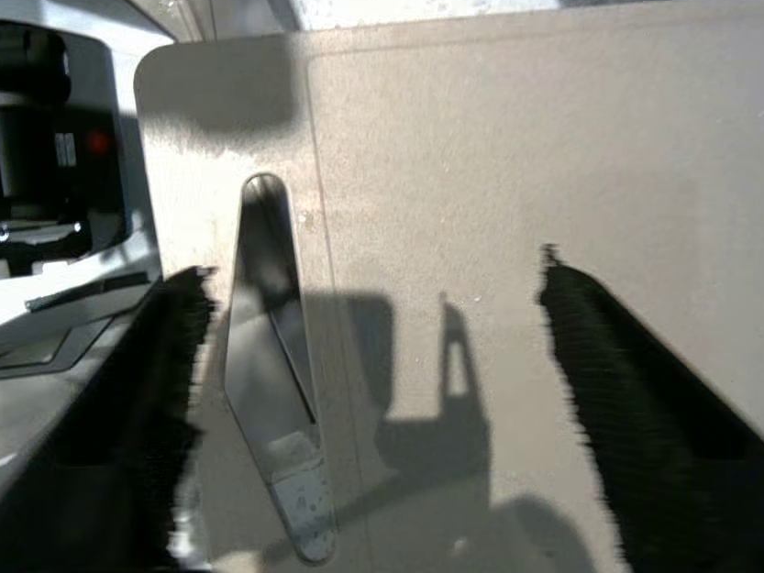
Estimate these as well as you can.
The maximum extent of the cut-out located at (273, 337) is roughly 133 millimetres.
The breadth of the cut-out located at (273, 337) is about 32 millimetres.
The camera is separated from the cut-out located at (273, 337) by 225 millimetres.
